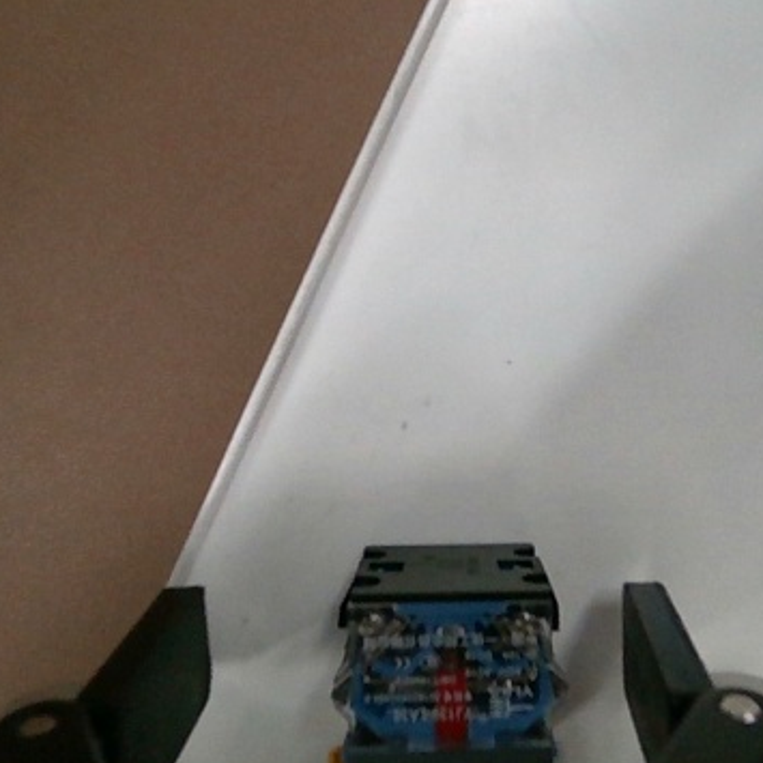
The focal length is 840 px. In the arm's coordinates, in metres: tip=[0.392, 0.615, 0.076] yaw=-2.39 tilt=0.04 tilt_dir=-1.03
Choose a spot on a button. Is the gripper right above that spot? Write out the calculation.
Button: at (448, 658)
Going straight down, the gripper lands at: (416, 611)
Offset right in the picture ≈ 0.006 m
Offset up in the picture ≈ 0.000 m
Picture right, in the arm's axes = (cos(yaw), sin(yaw)) = (cos(-2.39), sin(-2.39)) = (-0.731, -0.683)
Picture up, in the arm's axes = (-sin(yaw), cos(yaw)) = (0.683, -0.731)
Move = offset right × picture right + offset up × picture up = 0.006 × (-0.731, -0.683) + 0.000 × (0.683, -0.731) = (-0.004, -0.004) m
Target = tip + move = (0.392, 0.615) + (-0.004, -0.004) = (0.388, 0.611) m
Length of the move = √((-0.004)² + (-0.004)²) = 0.006 m
Lined up (within 0.02 m)? 0.006 < 0.02, so yes
